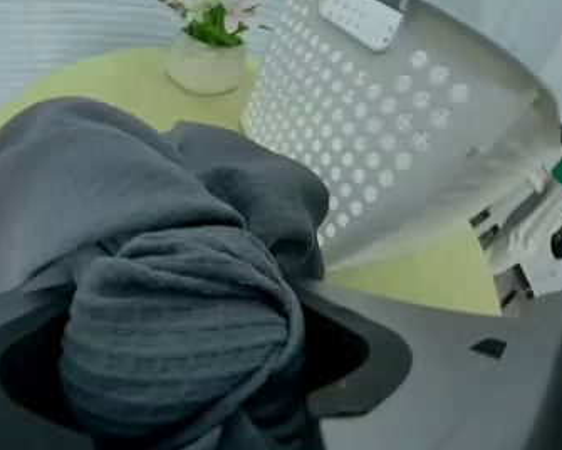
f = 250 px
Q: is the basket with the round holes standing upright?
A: no, it's tilted
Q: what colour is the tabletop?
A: yellow-green
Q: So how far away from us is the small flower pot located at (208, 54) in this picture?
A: 27.4 centimetres
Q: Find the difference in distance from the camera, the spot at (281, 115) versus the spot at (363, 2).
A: 10.9 centimetres
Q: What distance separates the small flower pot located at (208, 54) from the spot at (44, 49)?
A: 37.5 centimetres
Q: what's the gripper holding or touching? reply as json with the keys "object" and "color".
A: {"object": "bunched-up cloth", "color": "dark grey"}
